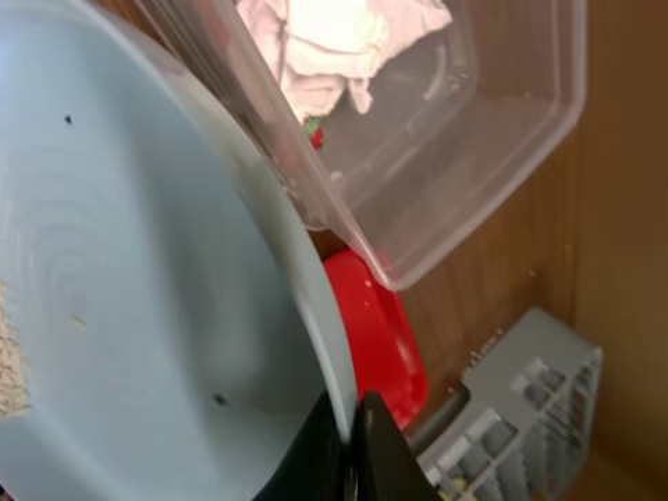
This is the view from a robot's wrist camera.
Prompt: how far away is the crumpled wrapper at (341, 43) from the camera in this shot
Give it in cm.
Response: 25.5

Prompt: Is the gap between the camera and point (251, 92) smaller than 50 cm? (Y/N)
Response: Y

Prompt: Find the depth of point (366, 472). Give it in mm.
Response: 62

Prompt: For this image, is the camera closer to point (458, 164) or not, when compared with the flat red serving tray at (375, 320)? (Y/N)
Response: Y

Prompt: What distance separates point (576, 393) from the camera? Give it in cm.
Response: 69.0

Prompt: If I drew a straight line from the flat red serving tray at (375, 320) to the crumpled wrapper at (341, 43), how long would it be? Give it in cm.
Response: 25.6

